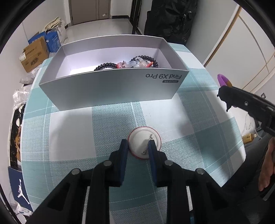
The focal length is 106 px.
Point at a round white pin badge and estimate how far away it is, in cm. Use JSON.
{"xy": [140, 139], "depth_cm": 12.7}
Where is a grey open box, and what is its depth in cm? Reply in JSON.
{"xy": [110, 89], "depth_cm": 11.9}
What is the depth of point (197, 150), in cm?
13.2
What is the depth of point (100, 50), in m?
0.149
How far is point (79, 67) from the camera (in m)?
0.167
